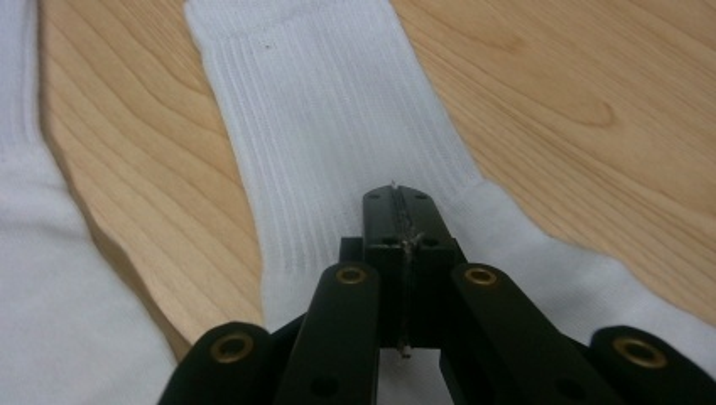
**From the spot at pixel [120, 102], how far is the spot at pixel [524, 311] in millimeters? Just the number.**
137

**From the spot at pixel [230, 132], how far is the spot at pixel [546, 76] in millimeters? Just the number.**
112

**From the spot at pixel [686, 186], how far is the spot at pixel [448, 49] in millimeters? Just the number.**
91

**is the spot at pixel [524, 311] closer than 110mm to the camera
Reply YES or NO.**
YES

**Along the viewing direction, how far away is the spot at pixel [120, 102] in millimeters? Just the number.**
125

**If I'm looking through this camera, how far away is the spot at pixel [448, 49] in millimeters? Just the number.**
133

